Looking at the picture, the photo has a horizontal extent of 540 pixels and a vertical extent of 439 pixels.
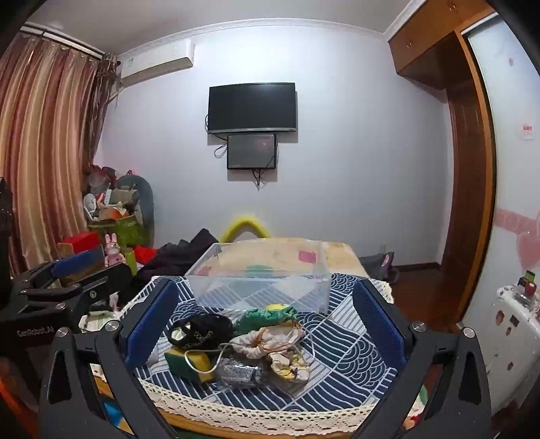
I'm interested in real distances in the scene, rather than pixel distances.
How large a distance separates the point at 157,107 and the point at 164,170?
24.92 inches

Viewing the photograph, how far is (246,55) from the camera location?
1.401 meters

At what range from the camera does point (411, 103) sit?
1.375 m

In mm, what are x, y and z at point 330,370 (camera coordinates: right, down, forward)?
(89, 197, 223)

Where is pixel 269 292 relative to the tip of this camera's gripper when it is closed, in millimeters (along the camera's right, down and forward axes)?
(7, 74, 203)

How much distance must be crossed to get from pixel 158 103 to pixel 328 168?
167.3cm

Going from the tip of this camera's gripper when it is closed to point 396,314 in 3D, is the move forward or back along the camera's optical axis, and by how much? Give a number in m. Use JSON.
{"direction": "back", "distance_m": 0.053}

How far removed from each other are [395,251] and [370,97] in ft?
4.789

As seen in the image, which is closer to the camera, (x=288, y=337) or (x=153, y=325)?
(x=153, y=325)

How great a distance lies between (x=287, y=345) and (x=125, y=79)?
2.487m

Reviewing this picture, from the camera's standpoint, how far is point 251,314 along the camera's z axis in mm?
234

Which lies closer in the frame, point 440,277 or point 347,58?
point 347,58

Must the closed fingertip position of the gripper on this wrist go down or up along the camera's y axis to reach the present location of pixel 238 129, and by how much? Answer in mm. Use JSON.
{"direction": "up", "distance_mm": 784}

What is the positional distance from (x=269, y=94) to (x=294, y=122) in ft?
1.020

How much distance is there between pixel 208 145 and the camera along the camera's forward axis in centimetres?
162.7

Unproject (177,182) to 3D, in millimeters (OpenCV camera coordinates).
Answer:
(-776, -372, 1716)

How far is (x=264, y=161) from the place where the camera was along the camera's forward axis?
1567mm

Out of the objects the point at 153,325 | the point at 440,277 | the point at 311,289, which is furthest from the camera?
the point at 440,277

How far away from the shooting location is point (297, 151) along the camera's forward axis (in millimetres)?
1597

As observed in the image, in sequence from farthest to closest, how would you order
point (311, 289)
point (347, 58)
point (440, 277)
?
point (440, 277), point (347, 58), point (311, 289)

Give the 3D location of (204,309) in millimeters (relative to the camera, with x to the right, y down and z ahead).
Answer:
(-116, 162, 368)

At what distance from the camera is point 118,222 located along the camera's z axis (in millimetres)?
1357

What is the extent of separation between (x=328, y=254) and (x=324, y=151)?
3.219ft

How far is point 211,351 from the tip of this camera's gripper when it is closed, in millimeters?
182

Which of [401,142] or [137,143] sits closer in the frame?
[401,142]

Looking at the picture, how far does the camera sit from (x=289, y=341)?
0.771ft

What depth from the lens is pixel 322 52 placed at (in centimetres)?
134.4
